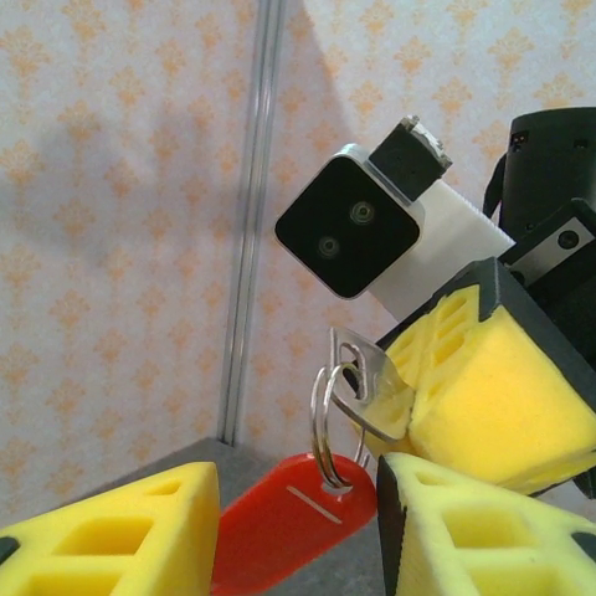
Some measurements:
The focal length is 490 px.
How far above or below the gripper's pointing line does the red tag near (287, 520) sit in the in-hand camera?
-> 0.4 cm down
State the lateral offset of the red tag near (287, 520) with respect to the gripper tips.
-> 0.3 cm to the left
